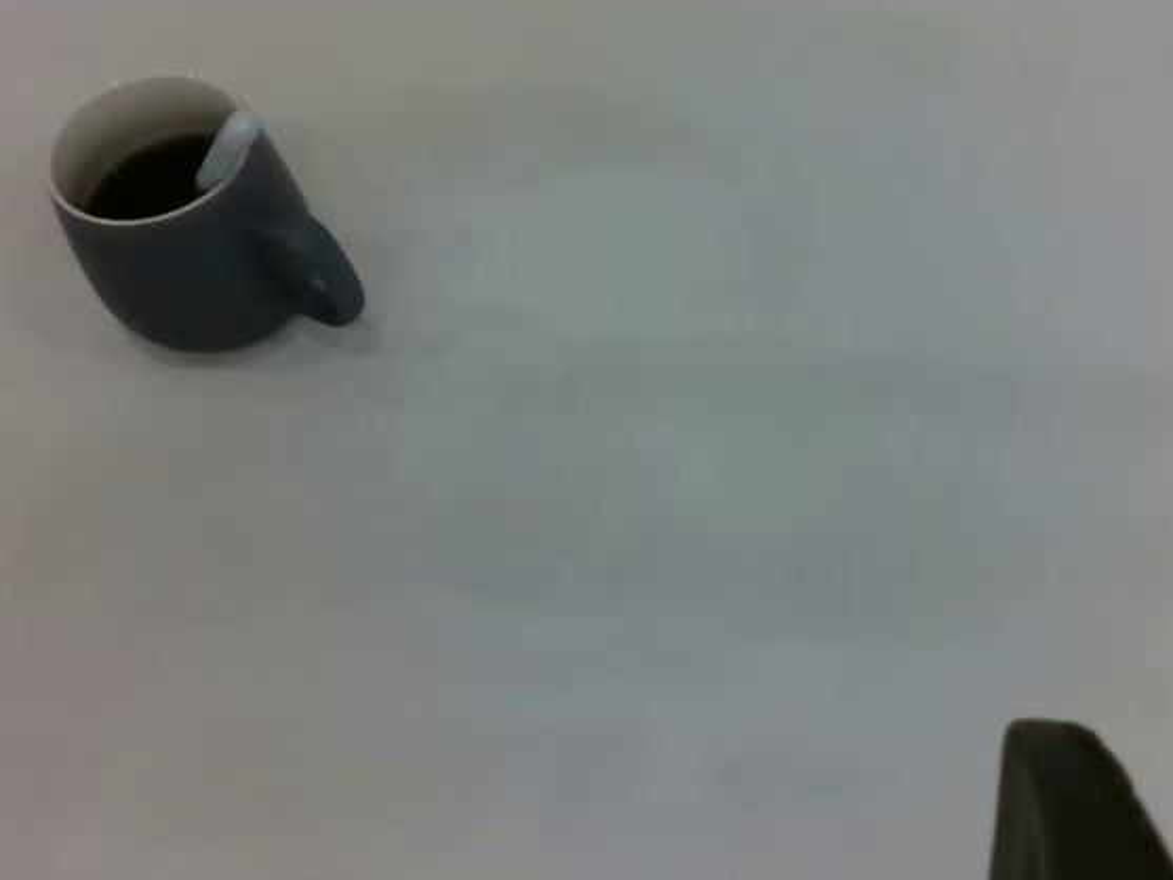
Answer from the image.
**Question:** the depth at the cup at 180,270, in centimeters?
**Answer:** 56 cm

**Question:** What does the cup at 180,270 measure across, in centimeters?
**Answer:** 11 cm

